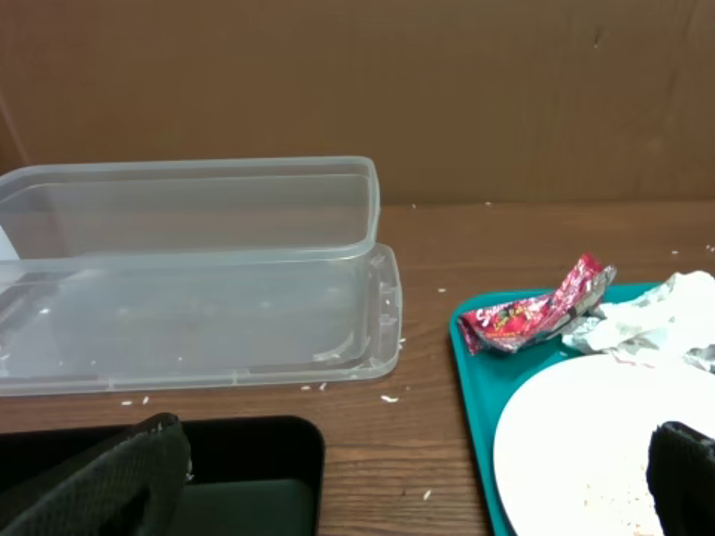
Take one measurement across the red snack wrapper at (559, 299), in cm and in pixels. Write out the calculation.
Physical size ≈ 13.3 cm
Opposite edges: (468, 345), (615, 272)
Size in the image = sqrt((615 - 468)^2 + (345 - 272)^2) = 164 px
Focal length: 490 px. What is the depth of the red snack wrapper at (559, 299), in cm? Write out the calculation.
Depth = focal length * physical size / size in the image = 490 * 13.3 / 164 = 39.7 cm
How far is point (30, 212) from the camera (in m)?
0.42
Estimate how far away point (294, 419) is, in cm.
25.7
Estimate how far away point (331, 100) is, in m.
0.55
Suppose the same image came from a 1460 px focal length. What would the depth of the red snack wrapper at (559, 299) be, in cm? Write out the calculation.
Depth = focal length * physical size / size in the image = 1460 * 13.3 / 164 = 118.4 cm
